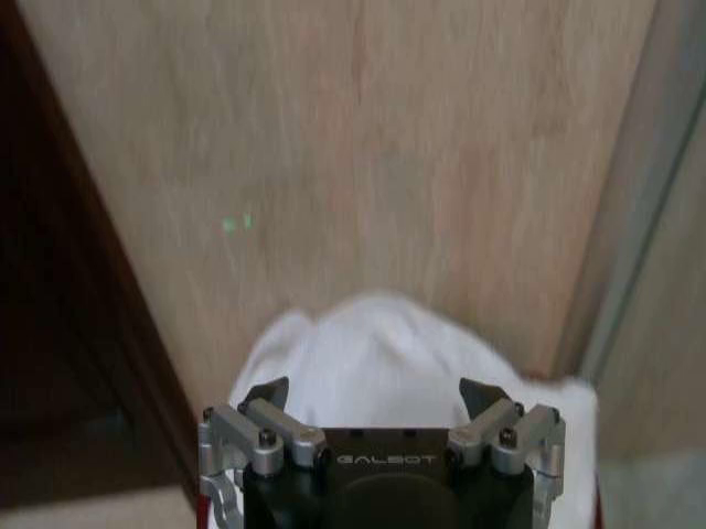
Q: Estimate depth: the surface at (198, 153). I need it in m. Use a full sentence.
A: Looking through the camera, the surface at (198, 153) is about 0.357 m away.
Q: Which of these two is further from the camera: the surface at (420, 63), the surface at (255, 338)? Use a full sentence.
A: Of the surface at (420, 63) and the surface at (255, 338), the one farther from the camera is the surface at (255, 338).
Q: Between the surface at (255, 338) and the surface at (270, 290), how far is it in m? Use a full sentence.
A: The Euclidean distance from the surface at (270, 290) to the surface at (255, 338) measures 0.060 m.
